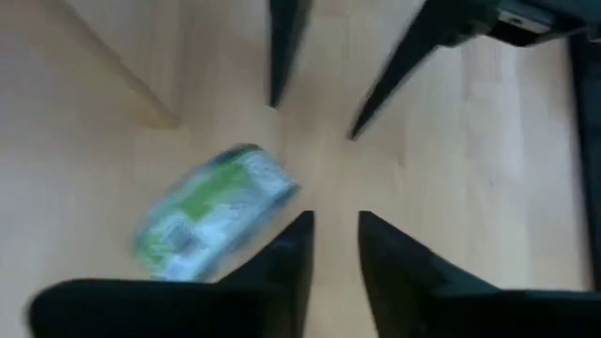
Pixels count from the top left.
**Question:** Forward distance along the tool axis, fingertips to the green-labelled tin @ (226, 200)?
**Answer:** 1.3 centimetres

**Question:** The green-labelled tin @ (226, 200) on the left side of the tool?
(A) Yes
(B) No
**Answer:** (A) Yes

